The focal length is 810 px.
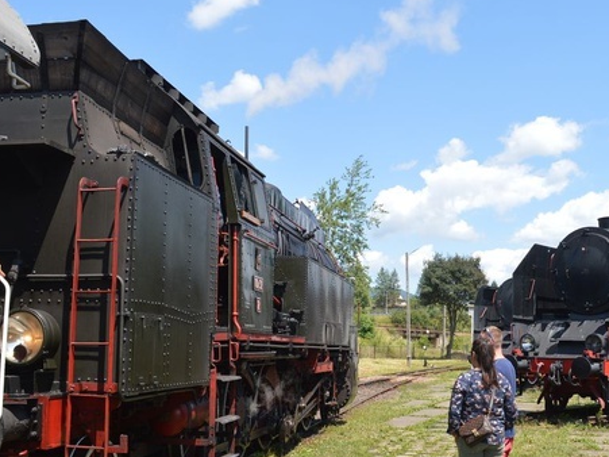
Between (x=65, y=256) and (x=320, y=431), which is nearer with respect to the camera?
(x=65, y=256)

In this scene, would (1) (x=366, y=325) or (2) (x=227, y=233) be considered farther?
(1) (x=366, y=325)

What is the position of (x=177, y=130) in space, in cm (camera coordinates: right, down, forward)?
(-117, -91, 771)

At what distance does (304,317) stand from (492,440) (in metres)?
4.62

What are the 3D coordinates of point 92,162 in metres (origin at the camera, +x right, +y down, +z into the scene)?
(-1.47, -0.45, 5.79)

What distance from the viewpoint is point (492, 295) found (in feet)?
55.3

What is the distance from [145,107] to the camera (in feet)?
23.6

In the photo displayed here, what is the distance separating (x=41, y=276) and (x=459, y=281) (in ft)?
177

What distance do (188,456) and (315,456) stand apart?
2.77 meters

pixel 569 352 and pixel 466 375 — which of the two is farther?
pixel 569 352

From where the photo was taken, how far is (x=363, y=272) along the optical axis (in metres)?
37.5

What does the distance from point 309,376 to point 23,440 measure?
6.96m

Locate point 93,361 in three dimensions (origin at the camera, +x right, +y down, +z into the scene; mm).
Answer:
(-1396, 887, 5508)

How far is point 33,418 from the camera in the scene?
515cm

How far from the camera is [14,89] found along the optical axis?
6.20 meters

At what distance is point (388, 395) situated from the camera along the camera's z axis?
19.6 metres

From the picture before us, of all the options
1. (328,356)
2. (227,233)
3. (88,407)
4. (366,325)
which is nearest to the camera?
(88,407)

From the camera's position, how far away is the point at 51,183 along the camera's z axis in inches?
229

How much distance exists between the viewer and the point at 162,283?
6.20 m

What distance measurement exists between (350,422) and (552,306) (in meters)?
4.60

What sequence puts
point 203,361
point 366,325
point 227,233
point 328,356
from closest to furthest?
1. point 203,361
2. point 227,233
3. point 328,356
4. point 366,325

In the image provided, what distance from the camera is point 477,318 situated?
17247mm

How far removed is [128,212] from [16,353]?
1161 mm
